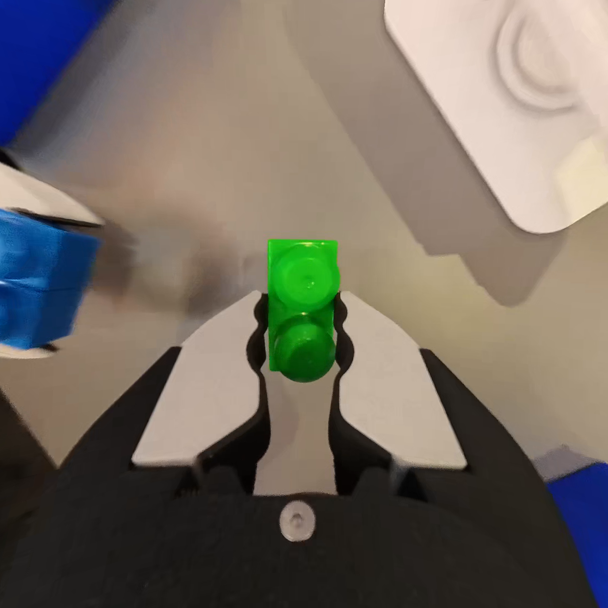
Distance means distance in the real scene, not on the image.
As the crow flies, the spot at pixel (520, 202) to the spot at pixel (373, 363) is 9 inches.
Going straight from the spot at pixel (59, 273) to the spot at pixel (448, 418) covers 7 inches.
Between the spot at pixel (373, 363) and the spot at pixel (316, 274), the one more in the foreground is the spot at pixel (373, 363).
